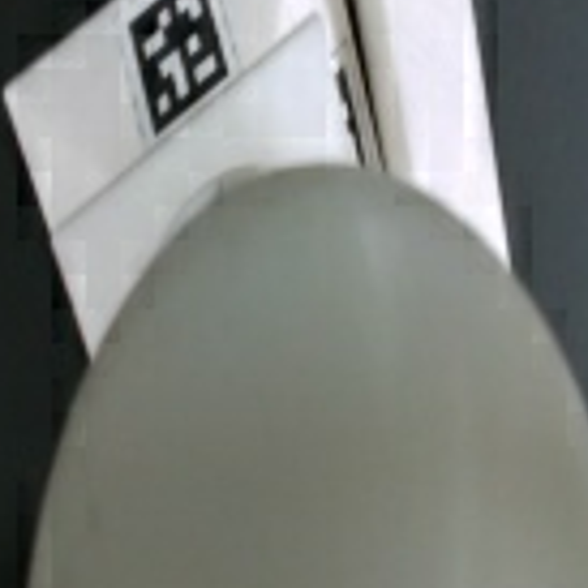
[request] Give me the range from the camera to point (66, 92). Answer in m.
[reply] 0.176 m
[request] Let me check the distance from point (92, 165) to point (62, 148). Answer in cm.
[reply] 0.8 cm
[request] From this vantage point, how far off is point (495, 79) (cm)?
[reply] 20.2 cm
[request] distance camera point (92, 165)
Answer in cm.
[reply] 17.9 cm
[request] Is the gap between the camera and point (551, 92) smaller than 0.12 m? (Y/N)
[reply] N
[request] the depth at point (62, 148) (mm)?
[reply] 178 mm
